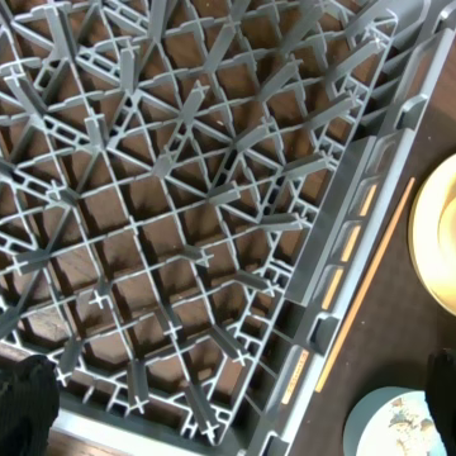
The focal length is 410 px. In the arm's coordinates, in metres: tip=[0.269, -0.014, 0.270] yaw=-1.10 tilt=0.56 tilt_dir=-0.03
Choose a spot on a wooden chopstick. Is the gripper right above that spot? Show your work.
Wooden chopstick: at (402, 204)
Where the gripper would land: (144, 275)
Gap right in the image ≈ 0.260 m
Gap up in the image ≈ 0.071 m
Image right, in the arm's axes = (cos(yaw), sin(yaw)) = (cos(-1.10), sin(-1.10)) = (0.454, -0.891)
Image up, in the arm's axes = (-sin(yaw), cos(yaw)) = (0.891, 0.454)
Move = gap right × image right + gap up × image up = 0.260 × (0.454, -0.891) + 0.071 × (0.891, 0.454) = (0.181, -0.199) m
Target = tip + move = (0.269, -0.014) + (0.181, -0.199) = (0.450, -0.213) m
Length of the move = √(0.181² + (-0.199)²) = 0.269 m
Lined up (within 0.02 m)? 0.269 ≥ 0.02, so no
